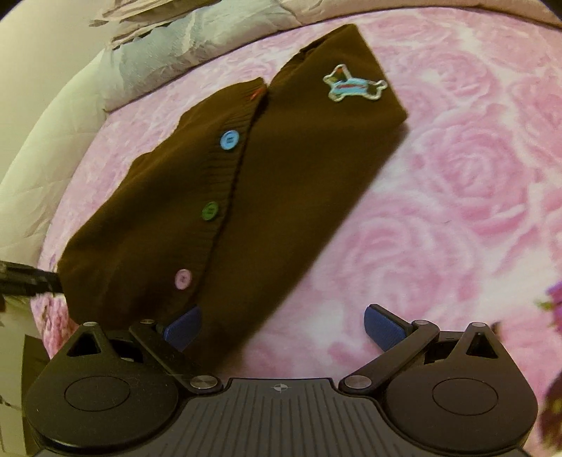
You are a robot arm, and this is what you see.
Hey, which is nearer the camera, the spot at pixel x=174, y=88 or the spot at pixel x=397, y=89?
the spot at pixel x=397, y=89
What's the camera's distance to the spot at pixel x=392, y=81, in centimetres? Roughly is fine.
24cm
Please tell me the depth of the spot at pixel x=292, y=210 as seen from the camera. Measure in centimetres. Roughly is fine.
20cm
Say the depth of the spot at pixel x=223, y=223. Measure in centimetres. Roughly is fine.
22cm
